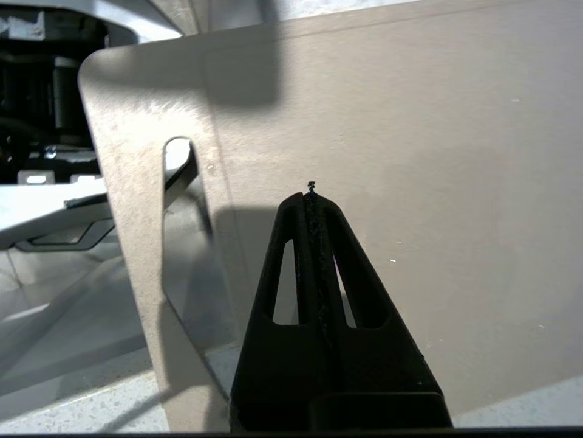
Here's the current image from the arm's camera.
The distance between the lens and pixel (323, 30) is 21.1 centimetres.
The distance from the camera to the cutting board located at (427, 213) comes out to 23.0 centimetres.
The camera depth at pixel (187, 267) is 21.6 centimetres.
The distance from the camera to pixel (364, 156) comes out to 22.1 centimetres.
